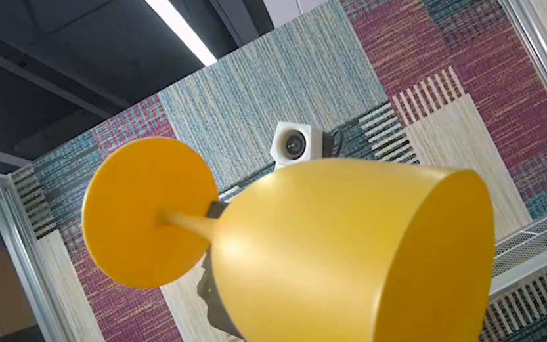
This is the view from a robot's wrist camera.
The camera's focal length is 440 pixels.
### From where this photo was taken, how far away is point x=245, y=278? (in meters) A rough figure will do.
0.14

### does point x=454, y=18 exceed 1 meter in distance from the camera
(yes/no)
no

### I'd like to know the distance between point x=454, y=18 and point x=414, y=304. (in meters) A rough figure will do.
0.84

### Distance of point x=171, y=235 from the lens? (in meters) A rough figure will do.
0.25

### In this image, is point x=65, y=294 over 0.5 meters away from the camera? (yes/no)
yes

### Guess how far point x=414, y=304 is from the lens. (in meters) A rough figure will do.
0.12

### need distance point x=65, y=294 to point x=322, y=211
(in meters) A rough figure will do.
0.90

### does point x=515, y=231 sit closer to the lens than point x=322, y=211 does
(yes/no)
no

